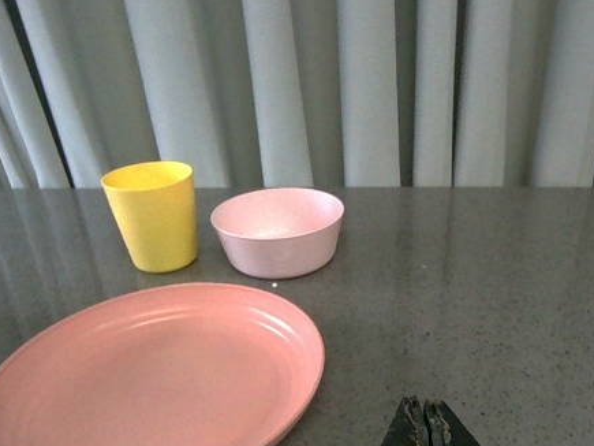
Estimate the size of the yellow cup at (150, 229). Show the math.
Actual size ≈ 10.2 cm
Edges: (146, 163), (153, 271)
Size in the image = √((153 - 146)² + (271 - 163)²) = 108 px
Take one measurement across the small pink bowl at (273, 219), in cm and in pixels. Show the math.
Actual size ≈ 10.4 cm
Edges: (217, 233), (337, 233)
Size in the image = 337 - 217 = 120 px
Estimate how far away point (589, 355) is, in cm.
38.5
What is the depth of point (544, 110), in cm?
66.9
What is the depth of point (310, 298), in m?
0.458
